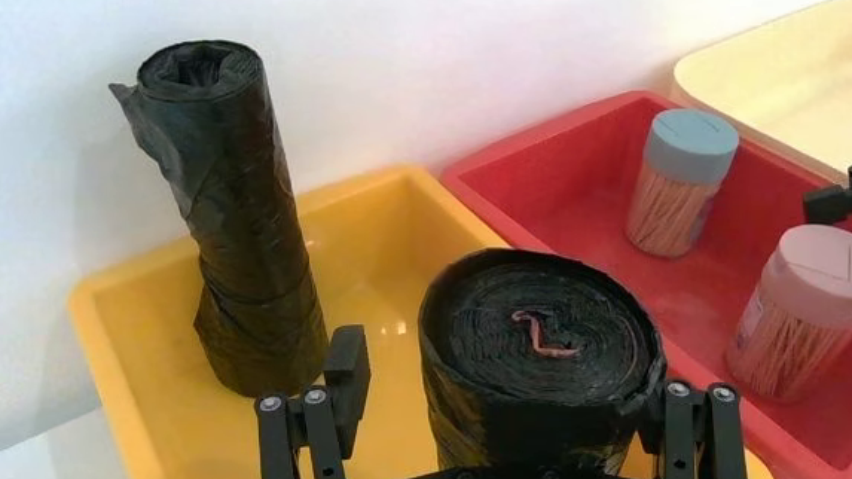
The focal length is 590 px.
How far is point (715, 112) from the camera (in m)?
0.367
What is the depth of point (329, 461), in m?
0.137
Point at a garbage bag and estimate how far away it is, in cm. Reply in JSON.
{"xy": [543, 354], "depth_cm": 11.9}
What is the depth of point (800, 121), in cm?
52.0
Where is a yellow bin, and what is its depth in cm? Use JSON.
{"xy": [381, 231], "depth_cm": 33.2}
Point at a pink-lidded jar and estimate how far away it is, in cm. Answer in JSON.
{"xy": [800, 320], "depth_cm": 26.5}
